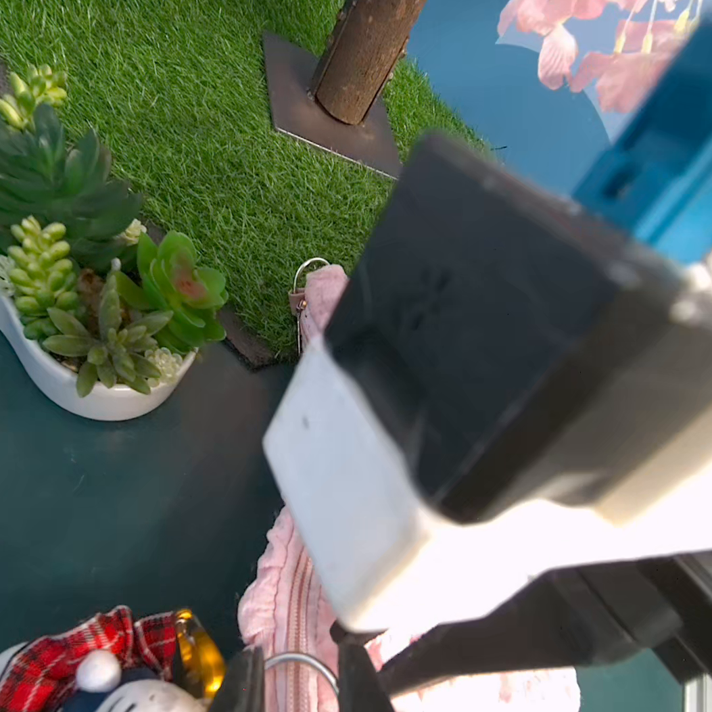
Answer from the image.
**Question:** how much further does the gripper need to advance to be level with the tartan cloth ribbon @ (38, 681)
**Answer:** About 2.7 centimetres

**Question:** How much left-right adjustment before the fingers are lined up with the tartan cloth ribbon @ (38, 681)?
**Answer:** Left 8.4 centimetres

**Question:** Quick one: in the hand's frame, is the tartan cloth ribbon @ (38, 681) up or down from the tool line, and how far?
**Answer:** Down 5.3 centimetres

